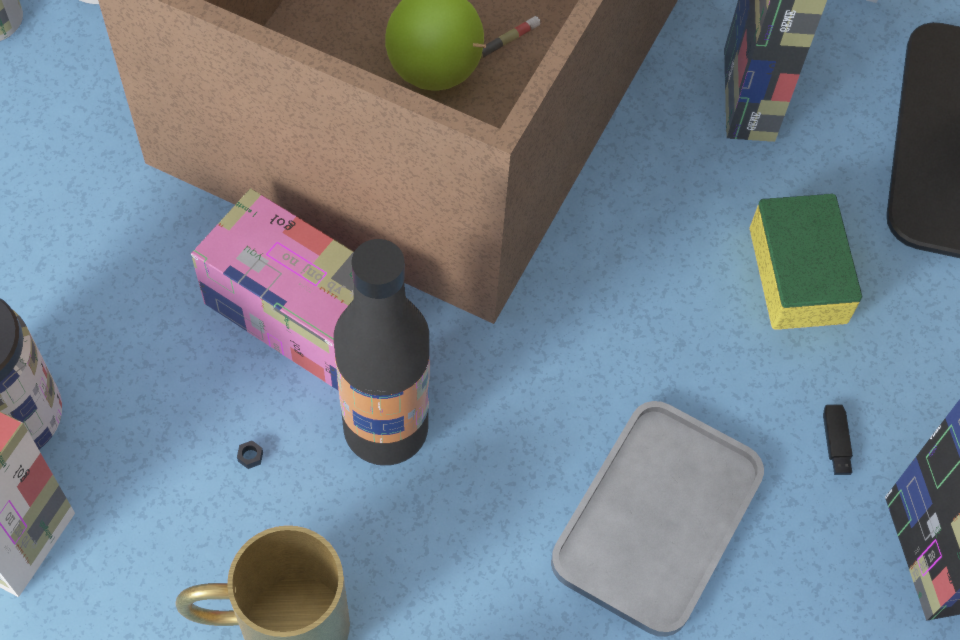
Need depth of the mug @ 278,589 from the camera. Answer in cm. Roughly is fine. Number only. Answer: 99
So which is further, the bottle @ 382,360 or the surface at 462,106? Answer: surface at 462,106
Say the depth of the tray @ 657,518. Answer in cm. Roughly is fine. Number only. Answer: 102
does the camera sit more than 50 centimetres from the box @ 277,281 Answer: Yes
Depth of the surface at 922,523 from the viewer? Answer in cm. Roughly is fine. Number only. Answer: 98
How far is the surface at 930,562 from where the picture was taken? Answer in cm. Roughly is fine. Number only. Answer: 98
